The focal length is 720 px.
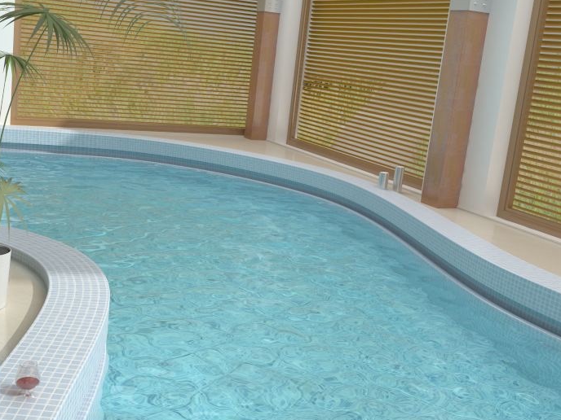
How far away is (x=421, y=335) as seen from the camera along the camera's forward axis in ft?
16.7

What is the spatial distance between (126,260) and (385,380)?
256 centimetres

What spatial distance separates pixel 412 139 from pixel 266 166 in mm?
7699

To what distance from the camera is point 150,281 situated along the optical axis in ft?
18.1

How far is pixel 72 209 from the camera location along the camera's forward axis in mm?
7396

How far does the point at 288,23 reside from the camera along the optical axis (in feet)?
39.4

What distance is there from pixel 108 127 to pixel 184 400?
344 inches

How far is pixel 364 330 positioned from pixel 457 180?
3.79 meters

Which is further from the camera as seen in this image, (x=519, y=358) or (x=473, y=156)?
(x=473, y=156)

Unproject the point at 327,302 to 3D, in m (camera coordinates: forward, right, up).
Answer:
(5.52, 0.35, -0.70)

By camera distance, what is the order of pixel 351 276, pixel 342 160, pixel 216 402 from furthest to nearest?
pixel 342 160 > pixel 351 276 > pixel 216 402

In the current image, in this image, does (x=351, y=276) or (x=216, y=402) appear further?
(x=351, y=276)

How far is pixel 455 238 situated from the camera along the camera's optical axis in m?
6.57

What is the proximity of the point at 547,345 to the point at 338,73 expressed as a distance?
7.10 metres

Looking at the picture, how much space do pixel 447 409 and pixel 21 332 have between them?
232 centimetres

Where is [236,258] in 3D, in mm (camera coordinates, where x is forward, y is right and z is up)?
(6369, -386, -427)

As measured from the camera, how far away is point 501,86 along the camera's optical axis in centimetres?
785

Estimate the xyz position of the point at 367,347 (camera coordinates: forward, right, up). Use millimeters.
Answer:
(4747, 559, -893)

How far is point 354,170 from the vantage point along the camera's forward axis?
10277 millimetres

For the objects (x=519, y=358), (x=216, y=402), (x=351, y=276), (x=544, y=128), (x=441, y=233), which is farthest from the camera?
(x=544, y=128)

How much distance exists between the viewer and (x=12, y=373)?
10.2 ft

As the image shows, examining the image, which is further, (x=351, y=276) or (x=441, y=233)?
(x=441, y=233)

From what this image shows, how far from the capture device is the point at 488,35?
800 cm
